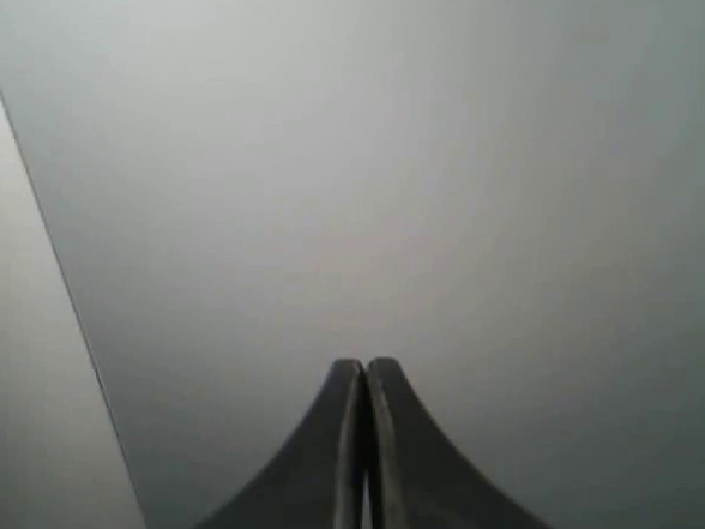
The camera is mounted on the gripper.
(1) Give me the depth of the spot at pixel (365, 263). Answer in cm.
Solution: 76.7
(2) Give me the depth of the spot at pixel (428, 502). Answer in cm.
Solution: 6.9
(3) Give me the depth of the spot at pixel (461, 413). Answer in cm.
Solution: 86.1
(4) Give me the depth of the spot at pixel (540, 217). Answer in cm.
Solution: 75.5
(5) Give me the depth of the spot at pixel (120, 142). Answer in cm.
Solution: 68.4
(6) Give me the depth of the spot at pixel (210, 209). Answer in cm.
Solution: 72.6
